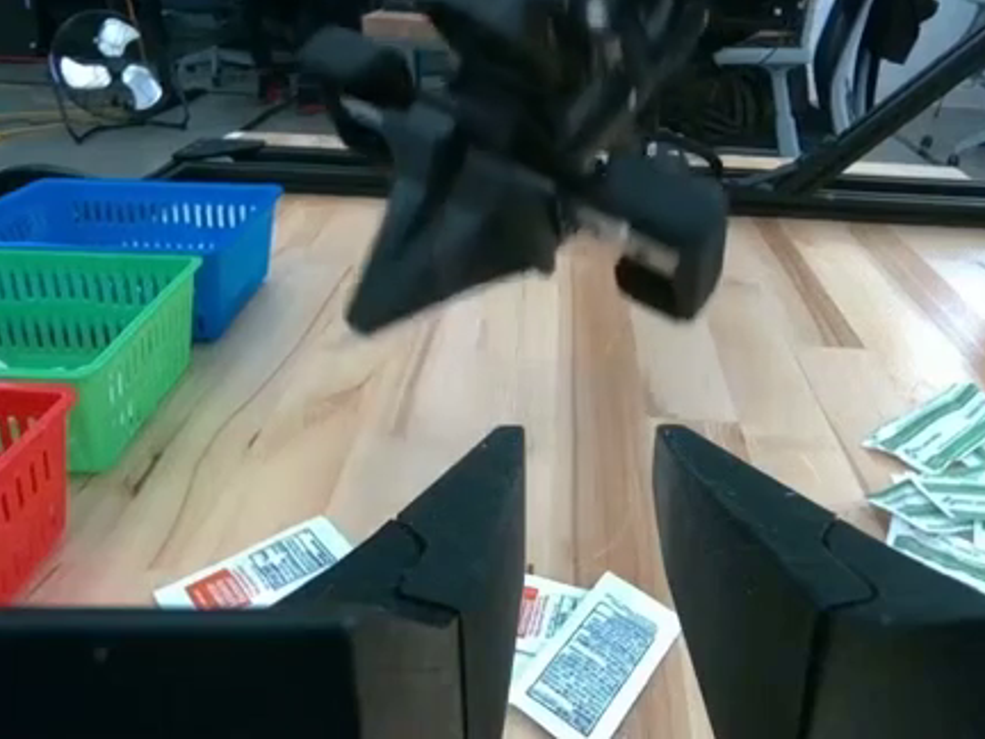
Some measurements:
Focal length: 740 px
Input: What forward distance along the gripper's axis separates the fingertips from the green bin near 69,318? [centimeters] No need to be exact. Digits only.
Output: 25
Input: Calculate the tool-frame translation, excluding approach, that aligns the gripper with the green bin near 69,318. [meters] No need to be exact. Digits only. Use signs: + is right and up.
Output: -0.24, -0.06
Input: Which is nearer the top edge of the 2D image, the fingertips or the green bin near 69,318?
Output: the green bin near 69,318
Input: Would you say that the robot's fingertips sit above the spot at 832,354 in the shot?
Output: no
